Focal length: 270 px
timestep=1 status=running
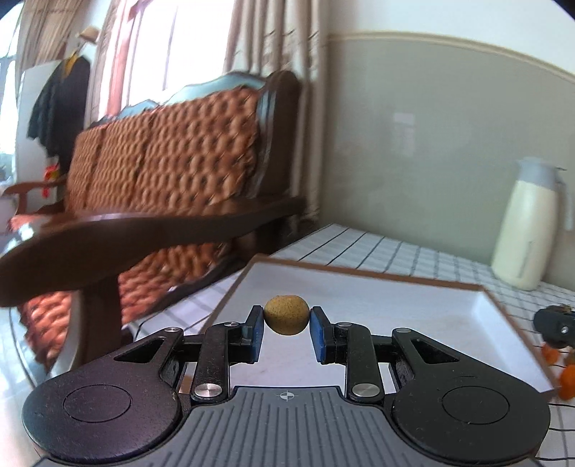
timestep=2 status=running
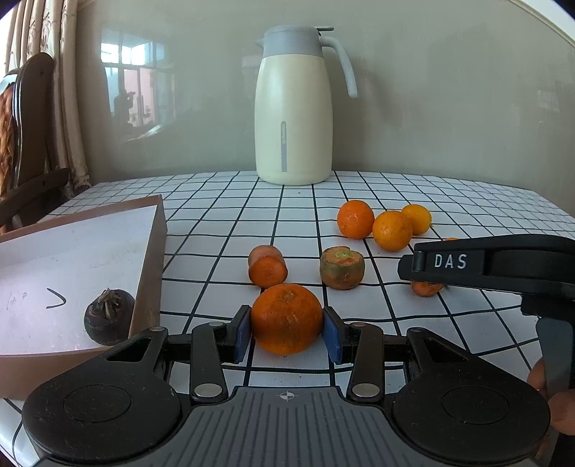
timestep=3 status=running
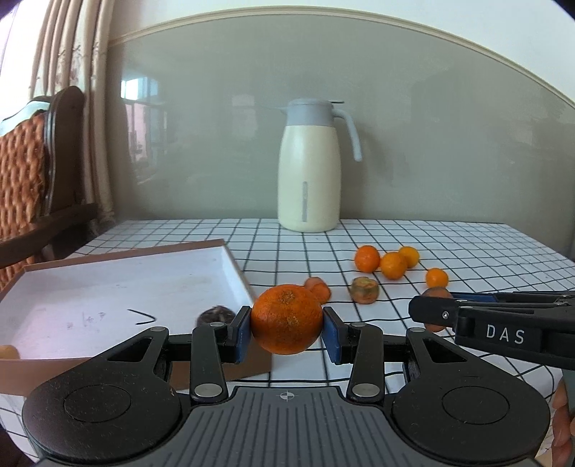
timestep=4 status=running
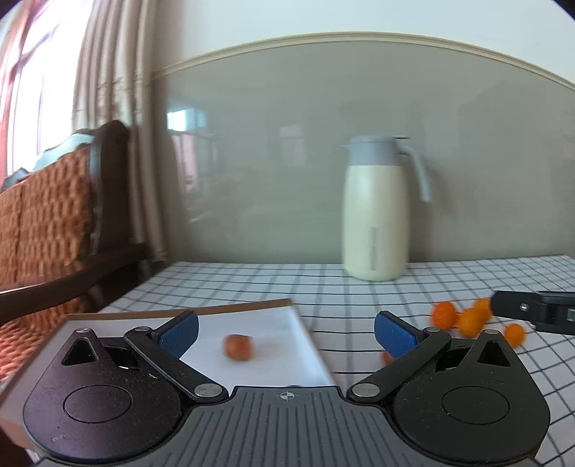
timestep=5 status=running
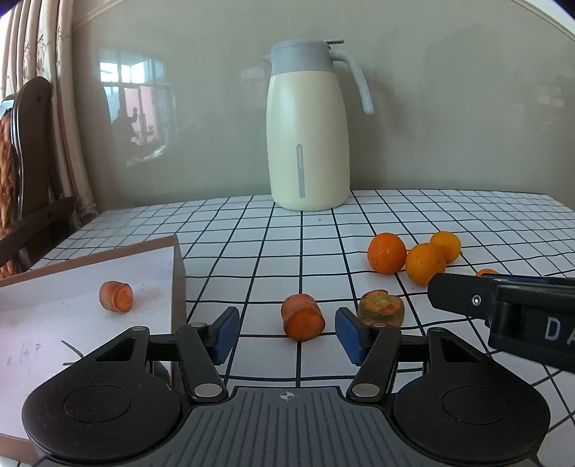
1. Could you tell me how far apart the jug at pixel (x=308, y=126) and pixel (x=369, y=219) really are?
16.0 cm
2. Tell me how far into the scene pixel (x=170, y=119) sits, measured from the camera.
48.7 cm
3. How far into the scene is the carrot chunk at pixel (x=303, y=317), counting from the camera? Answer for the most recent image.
18.1 cm
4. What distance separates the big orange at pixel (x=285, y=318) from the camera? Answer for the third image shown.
12.6 cm
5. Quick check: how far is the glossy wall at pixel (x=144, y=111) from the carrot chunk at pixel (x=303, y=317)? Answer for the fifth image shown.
56.3 cm
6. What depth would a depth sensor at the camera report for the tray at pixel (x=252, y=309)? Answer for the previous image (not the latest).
33.2 cm
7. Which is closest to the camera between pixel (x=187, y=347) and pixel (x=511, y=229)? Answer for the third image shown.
pixel (x=187, y=347)
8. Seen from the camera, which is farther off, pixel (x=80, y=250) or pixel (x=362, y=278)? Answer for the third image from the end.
pixel (x=80, y=250)
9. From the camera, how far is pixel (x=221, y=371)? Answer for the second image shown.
6.9 cm
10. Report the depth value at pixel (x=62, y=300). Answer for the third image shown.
26.9 cm
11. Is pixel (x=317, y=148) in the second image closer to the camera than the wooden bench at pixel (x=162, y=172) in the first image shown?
yes
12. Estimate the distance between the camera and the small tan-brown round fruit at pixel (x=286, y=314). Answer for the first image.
13.0 cm
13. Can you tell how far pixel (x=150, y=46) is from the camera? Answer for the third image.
51.0 cm
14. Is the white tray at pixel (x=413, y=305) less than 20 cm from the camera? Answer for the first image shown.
no
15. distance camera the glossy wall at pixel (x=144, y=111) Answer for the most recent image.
47.8 cm
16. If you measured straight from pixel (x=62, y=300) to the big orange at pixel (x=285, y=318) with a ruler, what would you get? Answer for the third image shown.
34.3 cm
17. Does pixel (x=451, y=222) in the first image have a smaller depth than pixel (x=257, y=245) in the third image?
no
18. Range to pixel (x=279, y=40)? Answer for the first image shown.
60.0 cm
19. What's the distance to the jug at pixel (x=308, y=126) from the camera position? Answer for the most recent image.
35.7 cm
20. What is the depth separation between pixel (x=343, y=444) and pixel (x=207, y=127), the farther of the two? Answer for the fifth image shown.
45.0 cm
